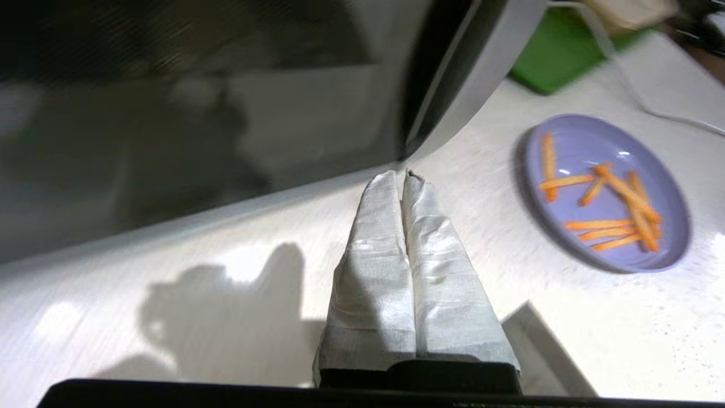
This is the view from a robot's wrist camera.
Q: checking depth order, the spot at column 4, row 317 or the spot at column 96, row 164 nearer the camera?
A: the spot at column 96, row 164
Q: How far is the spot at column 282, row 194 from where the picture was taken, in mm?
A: approx. 312 mm
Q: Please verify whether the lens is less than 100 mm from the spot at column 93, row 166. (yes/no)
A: no
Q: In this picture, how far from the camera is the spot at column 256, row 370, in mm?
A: approx. 246 mm
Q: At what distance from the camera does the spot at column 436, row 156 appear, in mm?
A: approx. 364 mm
